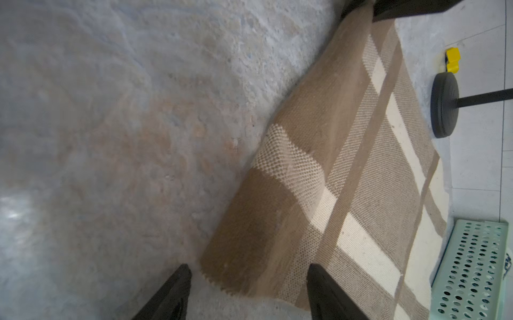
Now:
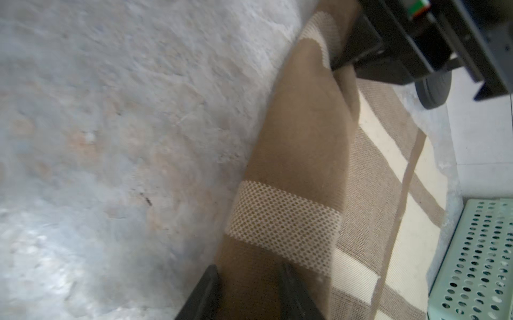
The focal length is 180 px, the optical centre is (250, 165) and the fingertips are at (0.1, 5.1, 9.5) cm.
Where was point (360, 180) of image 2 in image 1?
[396, 191]
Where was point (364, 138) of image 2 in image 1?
[401, 155]
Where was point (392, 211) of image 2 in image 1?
[413, 219]
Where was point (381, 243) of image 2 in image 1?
[404, 246]
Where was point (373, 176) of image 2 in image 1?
[404, 188]
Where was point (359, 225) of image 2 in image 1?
[392, 228]
